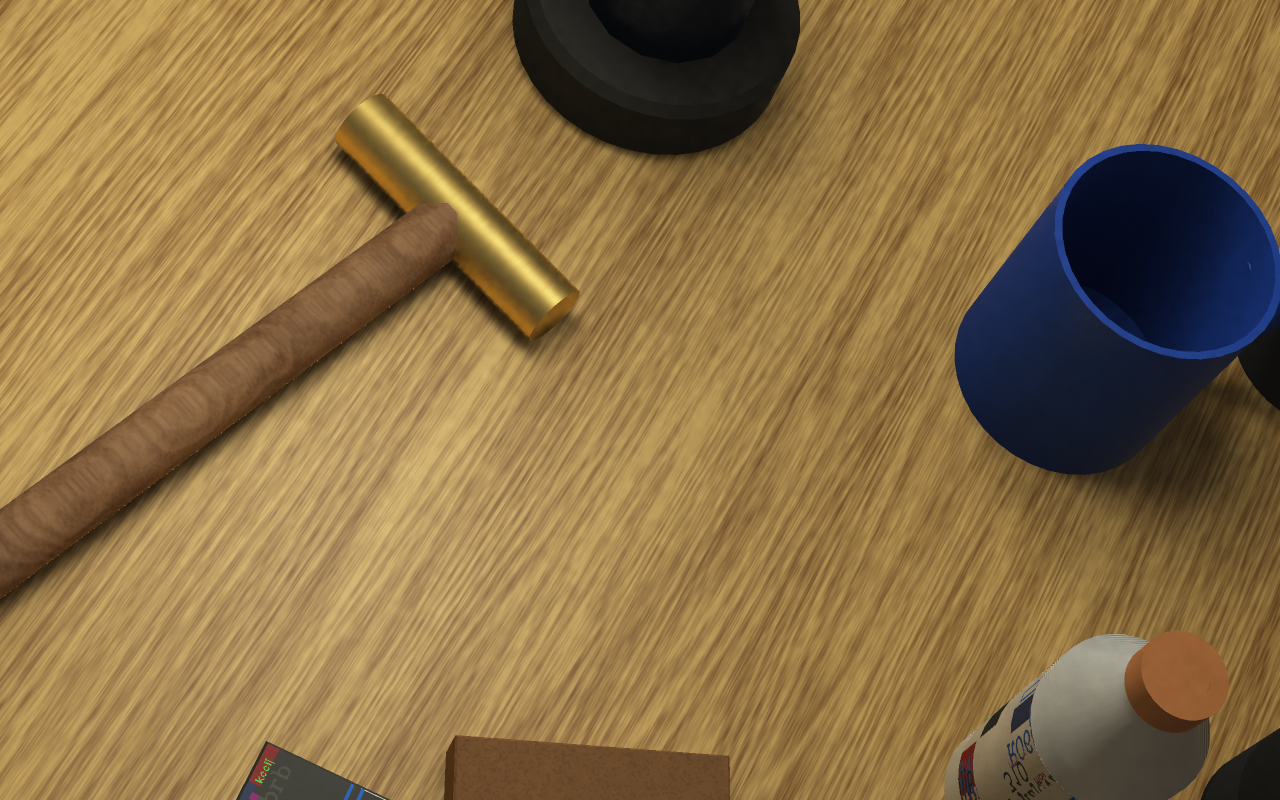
In this photo, does the hammer seen at (x=298, y=334) lie less than 39 cm from the point the shot was taken from?
No.

If I'm looking through this camera, how far away is the bottle seen at (x=1099, y=725)? Give it in cm. Answer in a sentence.
That's 76.0 cm.

Which one is less deep in the scene, pixel (x=574, y=83) or pixel (x=223, y=783)? Answer in a sentence.
That's pixel (x=223, y=783).

I'd like the distance from the camera to pixel (x=456, y=794). Give it in cm. Tell me briefly.
About 79.4 cm from the camera.

If I'm looking through this camera, how far away is pixel (x=166, y=685)? Give it in cm. Tell me briefly.
81.0 cm.

what's the real distance the bottle seen at (x=1099, y=725) to pixel (x=223, y=783)
Give it in cm. Answer in a sentence.
The distance is about 29.5 cm.

